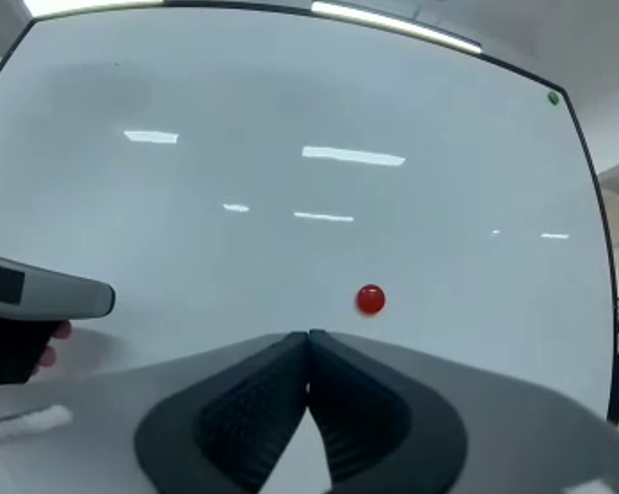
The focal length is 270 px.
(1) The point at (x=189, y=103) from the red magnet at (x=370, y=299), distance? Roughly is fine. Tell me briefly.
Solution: About 32cm apart.
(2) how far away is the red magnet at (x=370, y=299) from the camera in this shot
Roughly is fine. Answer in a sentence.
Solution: The red magnet at (x=370, y=299) sits about 28cm away.
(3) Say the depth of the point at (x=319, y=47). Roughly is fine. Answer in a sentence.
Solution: The camera is 33cm from the point at (x=319, y=47).
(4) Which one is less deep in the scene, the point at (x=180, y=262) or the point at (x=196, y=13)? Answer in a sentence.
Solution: Pretty sure it's the point at (x=180, y=262).
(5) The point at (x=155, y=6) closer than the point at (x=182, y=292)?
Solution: No.
